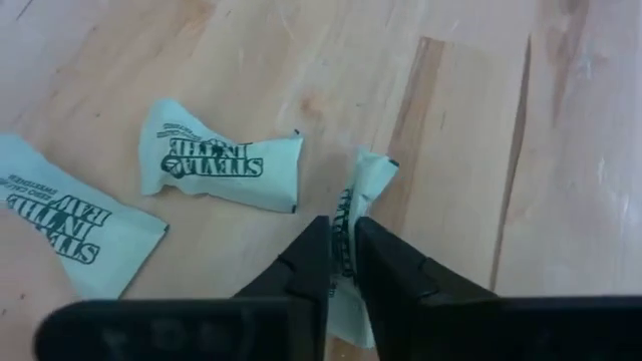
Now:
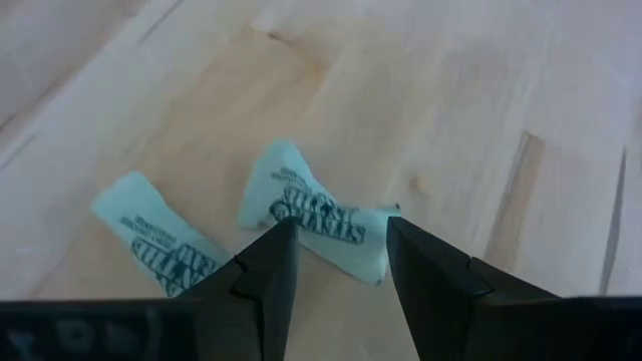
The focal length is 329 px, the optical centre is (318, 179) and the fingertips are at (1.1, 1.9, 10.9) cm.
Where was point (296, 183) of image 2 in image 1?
[181, 134]
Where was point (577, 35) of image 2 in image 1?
out of view
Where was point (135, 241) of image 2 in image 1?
[11, 197]
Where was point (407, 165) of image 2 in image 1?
[299, 90]
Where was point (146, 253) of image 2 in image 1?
[23, 206]
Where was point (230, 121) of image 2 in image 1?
[115, 80]
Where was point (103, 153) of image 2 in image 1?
out of view
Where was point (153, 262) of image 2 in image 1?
[31, 214]
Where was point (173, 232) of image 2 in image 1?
[54, 186]
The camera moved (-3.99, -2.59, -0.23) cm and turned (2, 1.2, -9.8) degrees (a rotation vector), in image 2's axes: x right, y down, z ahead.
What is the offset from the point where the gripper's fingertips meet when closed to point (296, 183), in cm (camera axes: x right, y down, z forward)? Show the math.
In image 1: (181, 134)
Lens distortion: small
Without the rotation = (181, 134) rotated by (-2, -1.2, 9.8) degrees = (182, 122)
Parallax in x = 182 - 296 = -114 px
Pixels from centre = 182 - 318 = -136 px
Depth = (focal length * move right - pixels from centre * move ahead) / parallax = (329 * (-3.99) - (-136) * (-0.23)) / (-114) = (-1312.71 - 31.28) / (-114) = -1343.99 / (-114) = 11.8 cm
Right of the camera = (x - centre x) * depth / focal length = (296 - 318) * 11.8 / 329 = -0.8 cm
Down from the camera = (y - centre y) * depth / focal length = (183 - 179) * 11.8 / 329 = 0.1 cm
Offset = (right, down, depth) - fingertips = (-0.8, 0.1, 11.8) - (1.1, 1.9, 10.9) = (-1.9, -1.8, 0.9) cm
Would closing now pinch that exact spot? maybe
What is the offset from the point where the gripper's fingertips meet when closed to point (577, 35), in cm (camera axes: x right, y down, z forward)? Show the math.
In image 1: out of view, so can't triangulate
Depth by eye: about 16.2 cm
Right of the camera: about 12.9 cm
Down from the camera: about -7.2 cm
Offset = (right, down, depth) - fingertips = (12.9, -7.2, 16.2) - (1.1, 1.9, 10.9) = (11.8, -9.1, 5.3) cm
Would closing now pinch that exact spot? no
